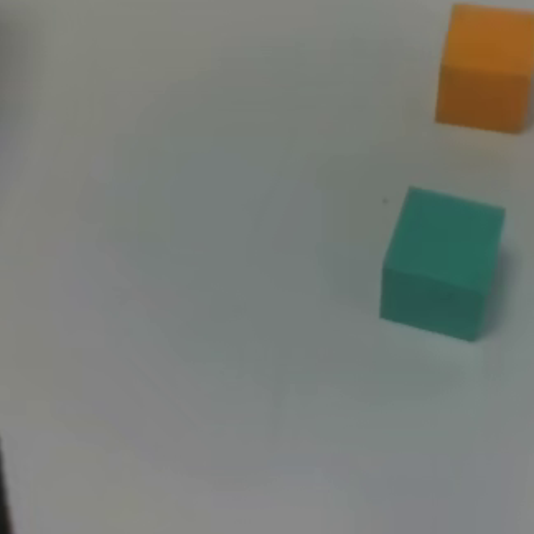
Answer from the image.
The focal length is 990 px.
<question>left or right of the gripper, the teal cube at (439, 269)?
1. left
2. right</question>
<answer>2</answer>
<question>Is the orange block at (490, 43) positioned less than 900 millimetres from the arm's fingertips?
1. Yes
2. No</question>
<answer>1</answer>
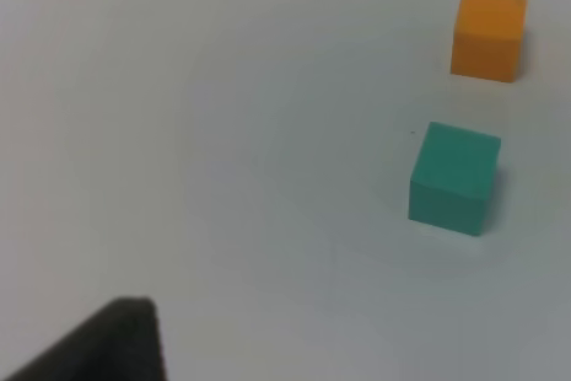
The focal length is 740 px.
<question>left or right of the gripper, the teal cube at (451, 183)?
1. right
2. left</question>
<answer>1</answer>
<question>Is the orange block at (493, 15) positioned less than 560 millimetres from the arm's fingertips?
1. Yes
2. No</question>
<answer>1</answer>
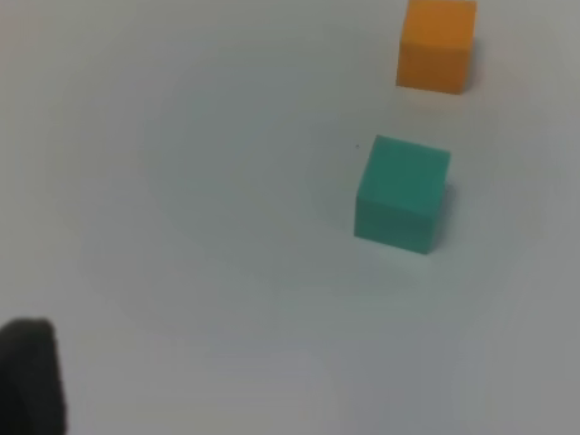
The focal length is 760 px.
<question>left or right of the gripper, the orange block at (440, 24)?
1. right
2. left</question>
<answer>1</answer>
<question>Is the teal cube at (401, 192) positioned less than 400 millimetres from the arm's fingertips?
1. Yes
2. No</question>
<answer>1</answer>
